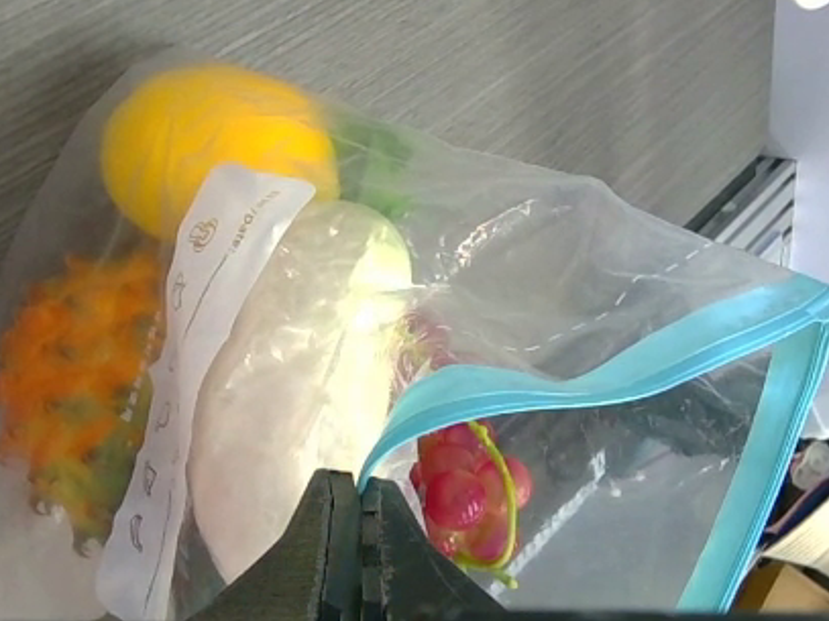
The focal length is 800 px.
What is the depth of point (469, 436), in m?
0.247
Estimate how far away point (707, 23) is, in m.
0.574
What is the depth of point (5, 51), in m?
0.270
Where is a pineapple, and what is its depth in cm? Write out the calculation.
Position in the image: (72, 385)
Opposite edges: (36, 507), (109, 260)
Span in pixels = √((109 - 36)² + (507 - 260)²) = 258 px
Real span ≈ 8.4 cm
Depth = focal length · real span / span in pixels = 800 · 8.4 / 258 = 26.0 cm
